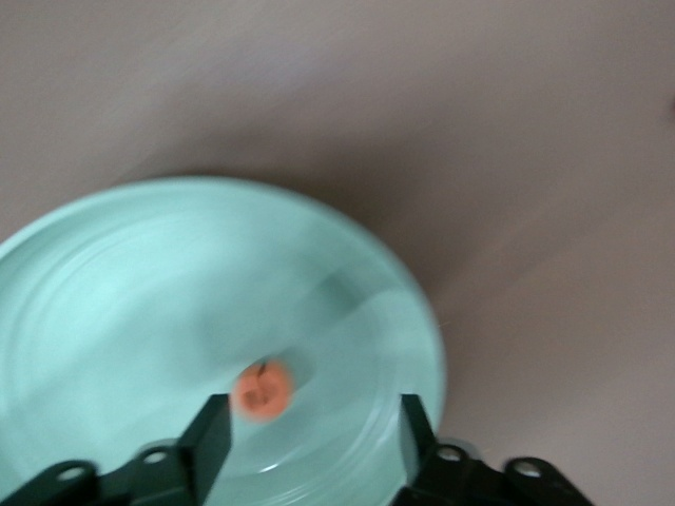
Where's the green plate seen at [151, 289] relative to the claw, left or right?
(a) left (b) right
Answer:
(a)
